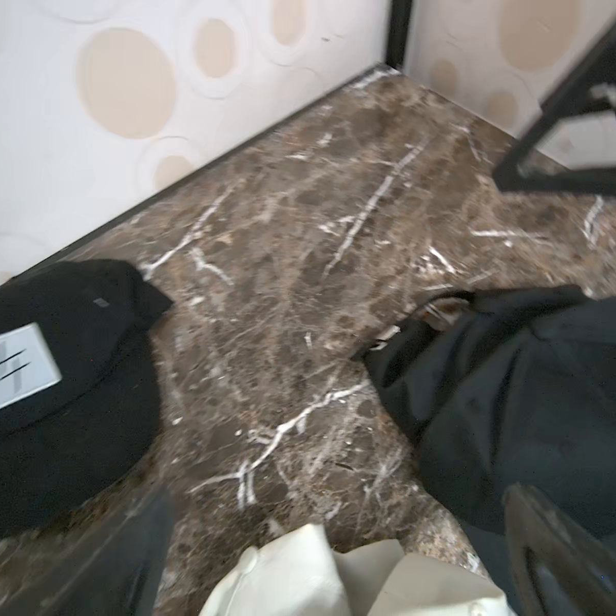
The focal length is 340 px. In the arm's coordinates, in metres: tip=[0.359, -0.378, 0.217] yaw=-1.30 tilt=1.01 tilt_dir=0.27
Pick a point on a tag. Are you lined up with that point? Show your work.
Tag: pixel (12, 366)
Going straight down, the gripper lands at: (333, 518)
Offset right in the picture: about -0.252 m
Offset up in the picture: about 0.095 m
Picture right, in the arm's axes = (cos(yaw), sin(yaw)) = (cos(-1.30), sin(-1.30)) = (0.267, -0.964)
Picture up, in the arm's axes = (-sin(yaw), cos(yaw)) = (0.964, 0.267)
Move = offset right * picture right + offset up * picture up = -0.252 * (0.267, -0.964) + 0.095 * (0.964, 0.267) = (0.024, 0.268) m
Target = tip + move = (0.359, -0.378) + (0.024, 0.268) = (0.383, -0.110) m
Distance to move = sqrt(0.024^2 + 0.268^2) = 0.269 m
Lined up (within 0.02 m)? 0.269 >= 0.02, so no
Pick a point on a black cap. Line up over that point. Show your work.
Black cap: pixel (546, 396)
Going straight down, the gripper lands at: (333, 518)
Offset right in the picture: about 0.134 m
Offset up in the picture: about 0.060 m
Picture right, in the arm's axes = (cos(yaw), sin(yaw)) = (cos(-1.30), sin(-1.30)) = (0.267, -0.964)
Picture up, in the arm's axes = (-sin(yaw), cos(yaw)) = (0.964, 0.267)
Move = offset right * picture right + offset up * picture up = 0.134 * (0.267, -0.964) + 0.060 * (0.964, 0.267) = (0.094, -0.113) m
Target = tip + move = (0.359, -0.378) + (0.094, -0.113) = (0.453, -0.491) m
Distance to move = sqrt(0.094^2 + (-0.113)^2) = 0.147 m
Lined up to begin with (within 0.02 m)? 0.147 >= 0.02, so no
